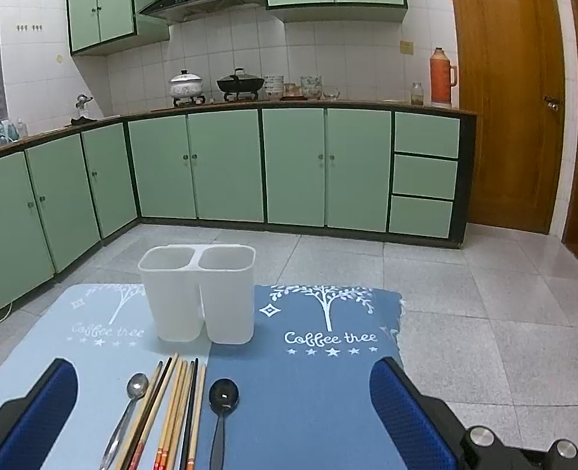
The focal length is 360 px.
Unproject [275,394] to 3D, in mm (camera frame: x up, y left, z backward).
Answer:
(-187, 11, -392)

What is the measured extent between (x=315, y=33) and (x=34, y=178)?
196.2 cm

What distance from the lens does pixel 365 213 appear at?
2.02 meters

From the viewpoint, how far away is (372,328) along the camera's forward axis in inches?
20.11

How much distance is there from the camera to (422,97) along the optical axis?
5.841 feet

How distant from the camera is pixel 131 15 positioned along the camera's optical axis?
1.91 metres

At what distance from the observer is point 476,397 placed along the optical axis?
96.7cm

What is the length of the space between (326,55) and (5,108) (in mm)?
2149

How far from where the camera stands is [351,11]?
1.82 m

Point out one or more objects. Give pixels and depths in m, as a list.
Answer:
- black spoon [222,421]: 0.347 m
- white two-compartment holder [198,294]: 0.454 m
- metal spoon [125,421]: 0.332 m
- blue mat [310,465]: 0.301 m
- grey tiled floor [484,302]: 1.459 m

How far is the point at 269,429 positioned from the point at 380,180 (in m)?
1.75

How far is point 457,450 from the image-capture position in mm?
68

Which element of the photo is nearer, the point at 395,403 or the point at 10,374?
the point at 395,403

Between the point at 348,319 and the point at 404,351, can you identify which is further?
the point at 404,351

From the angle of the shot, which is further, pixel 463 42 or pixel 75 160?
pixel 463 42

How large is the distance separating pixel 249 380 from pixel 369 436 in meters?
0.16

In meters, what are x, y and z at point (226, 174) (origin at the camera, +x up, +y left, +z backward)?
(0.370, 0.376, -2.128)

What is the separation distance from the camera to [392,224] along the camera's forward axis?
2006 mm
